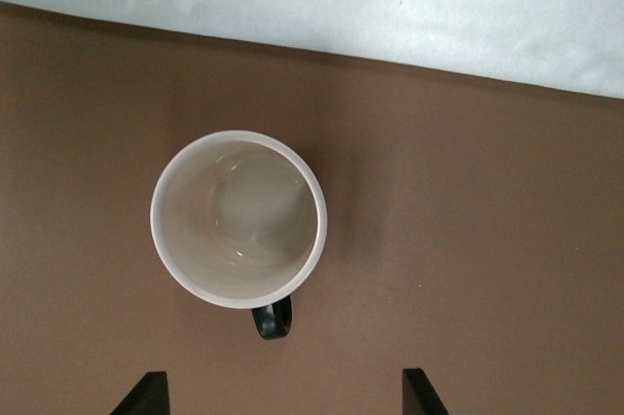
[request] In tool terms, how much left/right and up/down until the tool tip points at the cup?
A: left by 0.043 metres; down by 0.061 metres
B: right by 0.043 metres; up by 0.061 metres
C: right by 0.043 metres; down by 0.061 metres
D: left by 0.043 metres; up by 0.061 metres
[reply] D
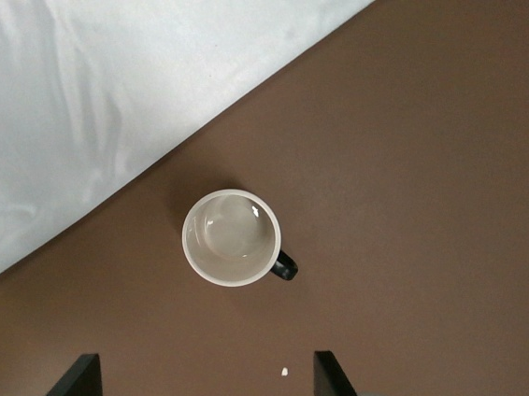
[request] In tool terms, how much left/right and up/down until the tool tip points at the mug?
A: right by 0.012 metres; up by 0.024 metres
B: right by 0.012 metres; down by 0.024 metres
[reply] A
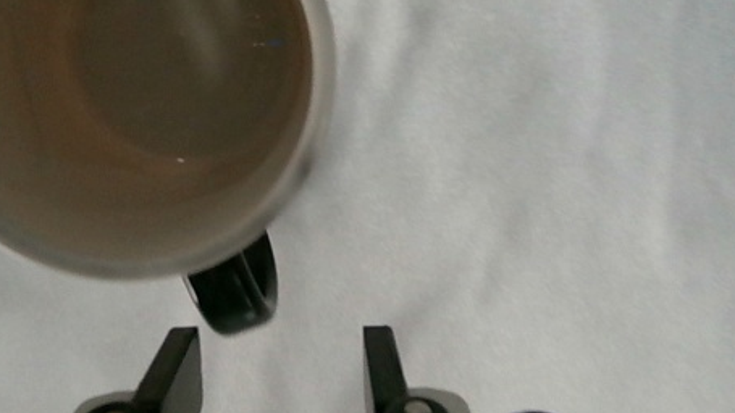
[request] In tool terms, how much left/right and up/down until the tool tip points at the mug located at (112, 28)?
A: left by 0.058 metres; down by 0.087 metres
B: right by 0.058 metres; up by 0.087 metres
C: right by 0.058 metres; down by 0.087 metres
D: left by 0.058 metres; up by 0.087 metres
[reply] D
